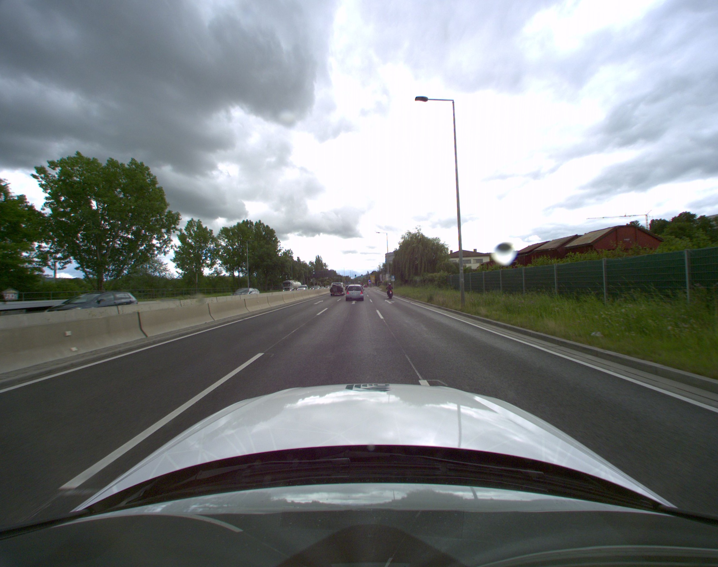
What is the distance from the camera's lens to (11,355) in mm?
4783

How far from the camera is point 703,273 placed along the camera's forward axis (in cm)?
702

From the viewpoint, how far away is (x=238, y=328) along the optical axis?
9.80 metres

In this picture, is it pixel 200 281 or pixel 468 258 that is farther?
pixel 468 258

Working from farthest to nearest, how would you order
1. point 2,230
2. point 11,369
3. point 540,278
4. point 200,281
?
point 200,281 → point 2,230 → point 540,278 → point 11,369

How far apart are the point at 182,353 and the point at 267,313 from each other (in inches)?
363

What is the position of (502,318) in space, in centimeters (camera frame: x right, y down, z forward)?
(506, 133, 985)

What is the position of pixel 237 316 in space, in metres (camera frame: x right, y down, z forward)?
(-6.21, 1.67, 13.24)

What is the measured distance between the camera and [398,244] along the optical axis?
54.6 metres

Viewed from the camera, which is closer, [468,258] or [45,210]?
[45,210]

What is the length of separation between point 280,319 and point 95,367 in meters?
7.59

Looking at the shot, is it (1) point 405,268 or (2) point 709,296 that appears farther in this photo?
(1) point 405,268

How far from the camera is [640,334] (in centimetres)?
582

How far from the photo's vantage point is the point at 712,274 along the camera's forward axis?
22.7ft

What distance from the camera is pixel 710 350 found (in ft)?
15.2

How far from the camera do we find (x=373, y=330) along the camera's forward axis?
8.96m

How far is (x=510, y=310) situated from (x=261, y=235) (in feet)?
227

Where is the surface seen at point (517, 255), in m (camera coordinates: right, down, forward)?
(11.80, -2.04, 20.64)

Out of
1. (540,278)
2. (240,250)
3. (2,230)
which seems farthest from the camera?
(240,250)

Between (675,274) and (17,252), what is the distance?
4075 centimetres

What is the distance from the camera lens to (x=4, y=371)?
179 inches

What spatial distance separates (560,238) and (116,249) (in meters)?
46.2

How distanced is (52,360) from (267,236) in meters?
70.4
